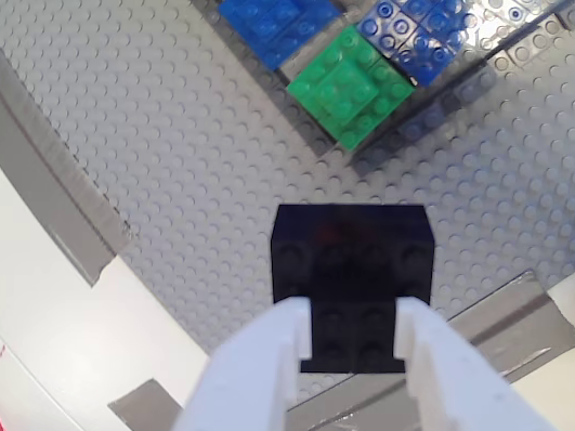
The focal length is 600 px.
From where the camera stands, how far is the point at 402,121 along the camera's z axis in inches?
8.35

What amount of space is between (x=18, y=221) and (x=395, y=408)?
0.22 metres

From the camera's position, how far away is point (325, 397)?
0.28 meters

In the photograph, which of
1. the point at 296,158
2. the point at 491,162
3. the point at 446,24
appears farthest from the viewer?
the point at 296,158

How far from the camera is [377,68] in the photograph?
0.627 feet

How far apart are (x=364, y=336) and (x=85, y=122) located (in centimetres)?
19.0

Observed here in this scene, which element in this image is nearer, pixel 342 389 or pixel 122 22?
pixel 122 22

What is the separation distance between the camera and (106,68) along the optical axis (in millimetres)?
244

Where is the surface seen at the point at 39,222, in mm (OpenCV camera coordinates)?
(-135, 5, 290)

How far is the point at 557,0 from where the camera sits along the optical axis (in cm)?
18.1

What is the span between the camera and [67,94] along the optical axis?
0.26 metres

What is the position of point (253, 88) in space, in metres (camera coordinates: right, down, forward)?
(-0.014, -0.050, 0.230)

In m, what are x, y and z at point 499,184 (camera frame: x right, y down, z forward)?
(0.082, -0.012, 0.219)

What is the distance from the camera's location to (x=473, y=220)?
229 millimetres

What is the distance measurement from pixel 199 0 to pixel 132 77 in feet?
0.15

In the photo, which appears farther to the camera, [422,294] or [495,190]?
[495,190]

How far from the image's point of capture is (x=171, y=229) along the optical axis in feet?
0.88

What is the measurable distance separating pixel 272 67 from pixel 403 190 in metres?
0.07

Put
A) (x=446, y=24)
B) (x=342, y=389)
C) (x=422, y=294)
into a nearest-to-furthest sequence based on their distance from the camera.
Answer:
(x=422, y=294) < (x=446, y=24) < (x=342, y=389)

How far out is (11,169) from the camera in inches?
11.14

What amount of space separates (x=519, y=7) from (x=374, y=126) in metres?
0.07

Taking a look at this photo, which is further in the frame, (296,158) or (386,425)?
(386,425)

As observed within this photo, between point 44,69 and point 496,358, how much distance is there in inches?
9.92
